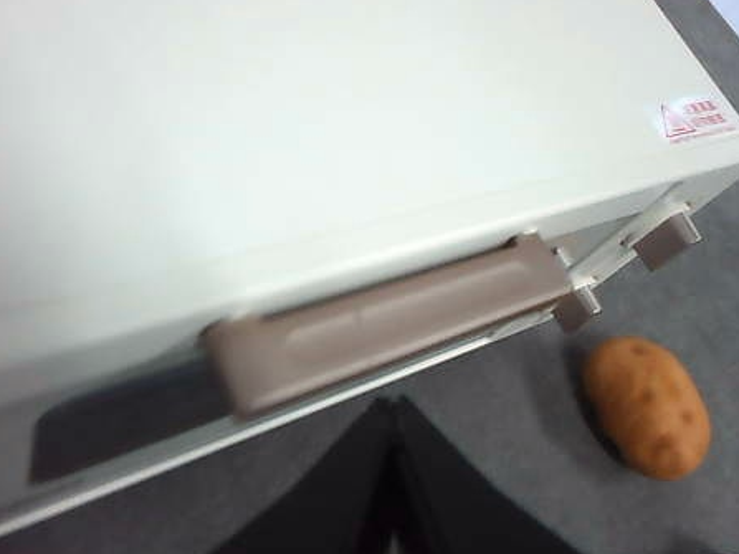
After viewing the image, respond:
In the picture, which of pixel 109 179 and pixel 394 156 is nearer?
pixel 109 179

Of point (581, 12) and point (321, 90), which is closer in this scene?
point (321, 90)

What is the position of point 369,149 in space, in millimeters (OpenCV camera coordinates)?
(0, -42, 248)

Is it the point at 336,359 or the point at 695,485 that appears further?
the point at 695,485

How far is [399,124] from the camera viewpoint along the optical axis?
25.9 cm

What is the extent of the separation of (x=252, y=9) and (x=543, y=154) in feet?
0.385

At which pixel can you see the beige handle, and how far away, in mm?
[379,324], 234 mm

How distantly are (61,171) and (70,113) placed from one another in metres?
0.020

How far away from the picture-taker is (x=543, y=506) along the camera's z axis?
1.470ft

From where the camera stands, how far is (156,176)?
0.212 m

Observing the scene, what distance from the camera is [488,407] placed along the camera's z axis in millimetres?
468

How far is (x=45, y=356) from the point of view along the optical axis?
185mm

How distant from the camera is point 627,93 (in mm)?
323

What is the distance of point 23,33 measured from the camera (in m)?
0.219

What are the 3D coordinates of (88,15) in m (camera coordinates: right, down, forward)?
(-0.085, -0.079, 0.231)

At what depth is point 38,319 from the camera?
181mm

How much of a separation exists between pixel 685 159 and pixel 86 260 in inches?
9.61
